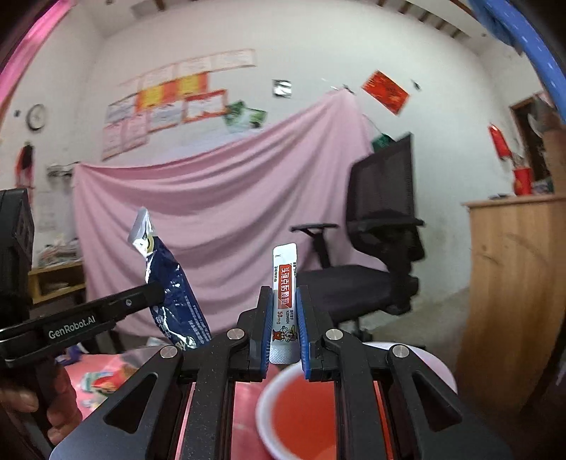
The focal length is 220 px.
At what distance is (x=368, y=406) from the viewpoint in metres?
0.038

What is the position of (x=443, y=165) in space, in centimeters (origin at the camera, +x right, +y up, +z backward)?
(121.6, 53.2, -122.8)

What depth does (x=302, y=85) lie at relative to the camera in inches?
45.02

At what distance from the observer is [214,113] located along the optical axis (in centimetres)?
110.5

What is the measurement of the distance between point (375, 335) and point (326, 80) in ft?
5.393

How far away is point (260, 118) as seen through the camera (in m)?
1.126

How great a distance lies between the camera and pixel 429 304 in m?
1.230

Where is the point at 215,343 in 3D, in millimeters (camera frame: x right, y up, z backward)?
(-20, -33, -59)

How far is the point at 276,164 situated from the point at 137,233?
100.7 centimetres

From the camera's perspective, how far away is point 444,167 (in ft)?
4.033

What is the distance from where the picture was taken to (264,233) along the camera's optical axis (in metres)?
1.082

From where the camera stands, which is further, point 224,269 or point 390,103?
point 390,103

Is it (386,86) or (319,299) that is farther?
(386,86)

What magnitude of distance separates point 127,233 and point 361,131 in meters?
1.447

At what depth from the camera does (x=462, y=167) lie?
4.092 ft

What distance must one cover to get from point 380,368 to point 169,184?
1.202 metres

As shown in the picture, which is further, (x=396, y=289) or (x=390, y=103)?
(x=390, y=103)

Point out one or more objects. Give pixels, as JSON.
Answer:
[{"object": "white sachet", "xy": [284, 283]}]
